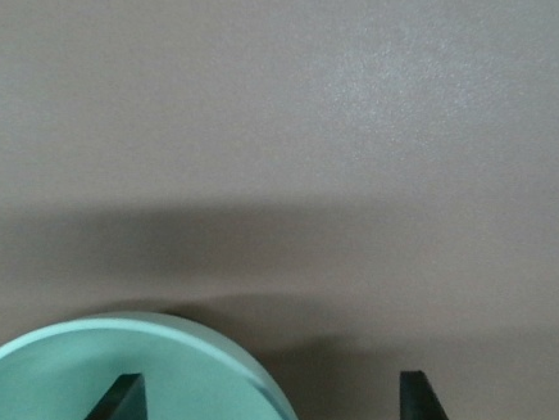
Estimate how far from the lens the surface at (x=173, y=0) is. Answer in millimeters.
198 mm

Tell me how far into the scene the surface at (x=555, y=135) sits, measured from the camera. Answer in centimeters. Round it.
19 cm

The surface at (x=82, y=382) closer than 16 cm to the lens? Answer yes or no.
no

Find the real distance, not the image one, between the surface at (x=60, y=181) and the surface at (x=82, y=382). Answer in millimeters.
81 mm

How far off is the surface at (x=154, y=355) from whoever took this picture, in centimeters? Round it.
20 cm

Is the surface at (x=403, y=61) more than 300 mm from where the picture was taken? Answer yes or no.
no

